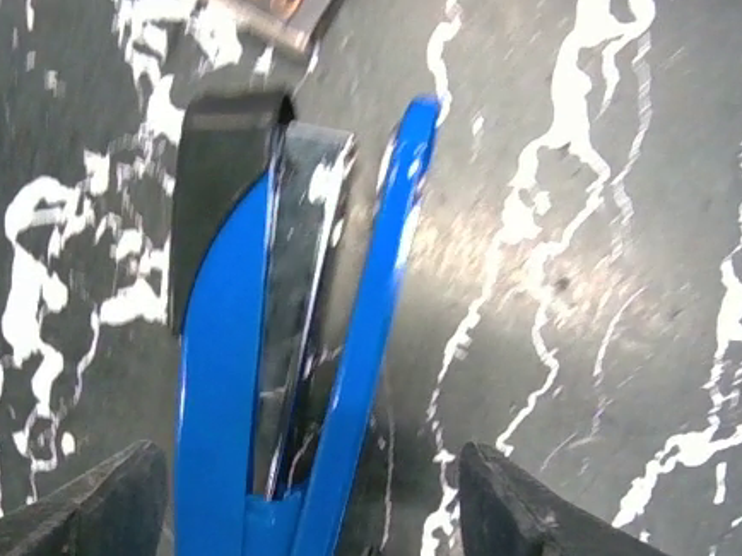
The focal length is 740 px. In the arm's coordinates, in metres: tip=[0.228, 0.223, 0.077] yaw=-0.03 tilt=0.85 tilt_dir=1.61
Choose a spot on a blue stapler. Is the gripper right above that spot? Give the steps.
Blue stapler: pixel (267, 445)
Where the gripper would land: (324, 437)
Offset right in the picture ≈ -0.015 m
Offset up in the picture ≈ -0.002 m
Picture right, in the arm's axes = (cos(yaw), sin(yaw)) = (cos(-0.03), sin(-0.03)) = (1.000, -0.030)
Picture up, in the arm's axes = (-sin(yaw), cos(yaw)) = (0.030, 1.000)
Move = offset right × picture right + offset up × picture up = -0.015 × (1.000, -0.030) + (-0.002) × (0.030, 1.000) = (-0.015, -0.002) m
New position = tip + move = (0.228, 0.223) + (-0.015, -0.002) = (0.213, 0.221) m
Distance to move = √((-0.015)² + (-0.002)²) = 0.015 m
Lined up (within 0.02 m)? 0.015 < 0.02, so yes
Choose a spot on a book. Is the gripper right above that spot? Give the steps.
Book: pixel (272, 5)
Where the gripper would land: (324, 437)
Offset right in the picture ≈ -0.014 m
Offset up in the picture ≈ 0.113 m
Picture right, in the arm's axes = (cos(yaw), sin(yaw)) = (cos(-0.03), sin(-0.03)) = (1.000, -0.030)
Picture up, in the arm's axes = (-sin(yaw), cos(yaw)) = (0.030, 1.000)
Move = offset right × picture right + offset up × picture up = -0.014 × (1.000, -0.030) + 0.113 × (0.030, 1.000) = (-0.011, 0.113) m
New position = tip + move = (0.228, 0.223) + (-0.011, 0.113) = (0.217, 0.336) m
Distance to move = √((-0.011)² + 0.113²) = 0.114 m
Lined up (within 0.02 m)? 0.114 ≥ 0.02, so no
